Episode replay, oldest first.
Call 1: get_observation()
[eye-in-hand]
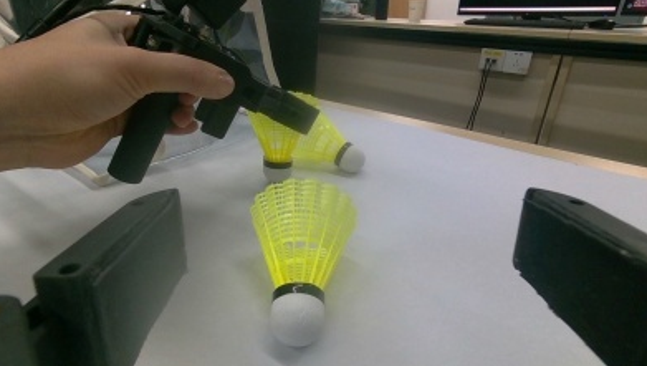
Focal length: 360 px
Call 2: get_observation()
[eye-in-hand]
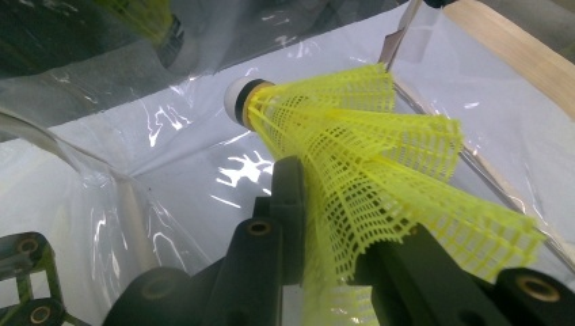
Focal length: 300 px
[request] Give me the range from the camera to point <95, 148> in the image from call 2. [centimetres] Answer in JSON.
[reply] {"result_cm": 23}
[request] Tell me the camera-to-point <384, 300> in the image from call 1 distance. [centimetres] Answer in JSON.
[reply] {"result_cm": 21}
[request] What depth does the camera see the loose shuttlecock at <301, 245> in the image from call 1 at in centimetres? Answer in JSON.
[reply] {"result_cm": 19}
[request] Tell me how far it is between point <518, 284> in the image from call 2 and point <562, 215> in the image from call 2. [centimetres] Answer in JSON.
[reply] {"result_cm": 22}
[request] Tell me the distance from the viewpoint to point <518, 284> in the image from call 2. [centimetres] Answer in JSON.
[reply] {"result_cm": 5}
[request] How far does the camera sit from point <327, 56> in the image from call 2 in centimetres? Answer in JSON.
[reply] {"result_cm": 29}
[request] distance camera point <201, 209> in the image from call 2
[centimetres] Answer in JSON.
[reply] {"result_cm": 21}
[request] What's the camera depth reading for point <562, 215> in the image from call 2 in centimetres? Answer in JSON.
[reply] {"result_cm": 21}
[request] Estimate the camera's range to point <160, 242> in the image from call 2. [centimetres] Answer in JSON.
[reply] {"result_cm": 19}
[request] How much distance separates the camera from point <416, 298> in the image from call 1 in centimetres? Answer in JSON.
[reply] {"result_cm": 21}
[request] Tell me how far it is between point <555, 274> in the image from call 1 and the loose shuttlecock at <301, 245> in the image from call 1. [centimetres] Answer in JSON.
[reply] {"result_cm": 13}
